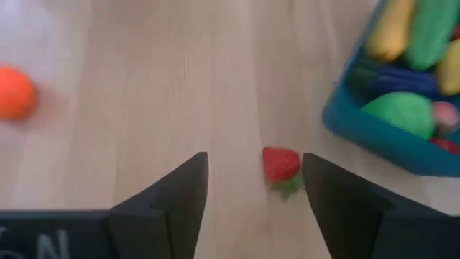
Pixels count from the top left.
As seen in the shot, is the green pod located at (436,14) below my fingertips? No.
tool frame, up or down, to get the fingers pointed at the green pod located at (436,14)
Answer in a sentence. Shift up.
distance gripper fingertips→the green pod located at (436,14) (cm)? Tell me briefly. approx 23.9 cm
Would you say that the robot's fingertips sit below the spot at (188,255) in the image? No.
